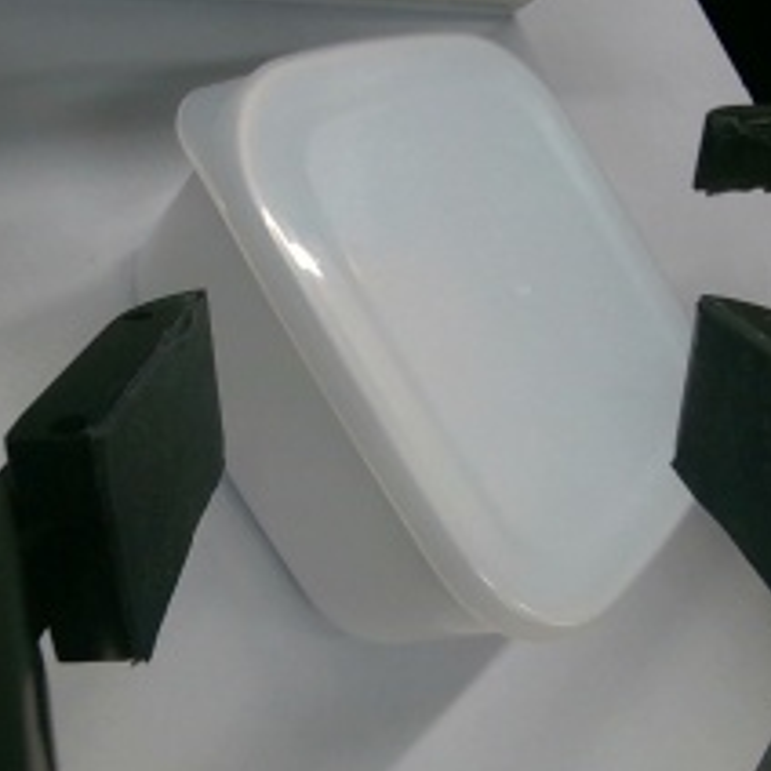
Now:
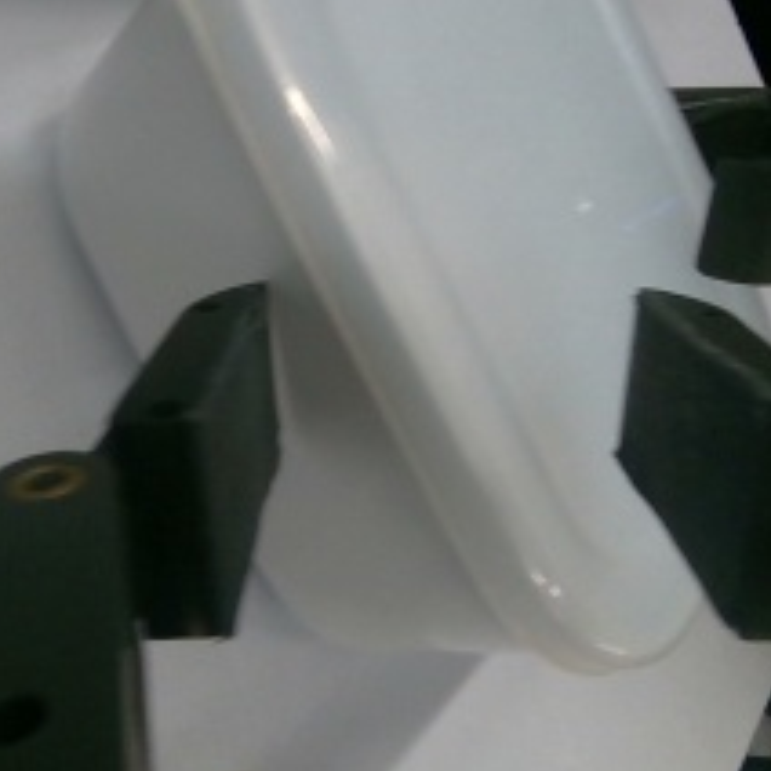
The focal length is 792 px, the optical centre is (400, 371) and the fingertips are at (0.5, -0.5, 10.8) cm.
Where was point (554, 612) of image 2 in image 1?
[495, 595]
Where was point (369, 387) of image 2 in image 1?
[346, 430]
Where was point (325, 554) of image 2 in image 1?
[343, 563]
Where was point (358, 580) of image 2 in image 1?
[368, 580]
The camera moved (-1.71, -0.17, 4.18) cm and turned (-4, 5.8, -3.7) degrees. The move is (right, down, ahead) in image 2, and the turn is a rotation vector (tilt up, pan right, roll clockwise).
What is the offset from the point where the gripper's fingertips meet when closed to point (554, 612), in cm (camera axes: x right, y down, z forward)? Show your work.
Same point in image 1: (495, 595)
Lens distortion: small
With the camera's turn undone = (495, 595) rotated by (4, -5.8, 3.7) degrees = (401, 538)
Disparity in x = 401 − 554 = -153 px
Pixels from centre = 401 − 400 = 1 px
Depth = (focal length × move right − pixels from centre × move ahead) / disparity = (792 × (-1.71) − 1 × 4.18) / (-153) = (-1354.32 − 4.18) / (-153) = -1358.5 / (-153) = 8.9 cm
Right of the camera = (x − centre x) × depth / focal length = (554 − 400) × 8.9 / 792 = 1.7 cm
Down from the camera = (y − centre y) × depth / focal length = (612 − 371) × 8.9 / 792 = 2.7 cm
Offset = (right, down, depth) − fingertips = (1.7, 2.7, 8.9) − (0.5, -0.5, 10.8) = (1.2, 3.2, -1.9) cm
Between the fingers? no
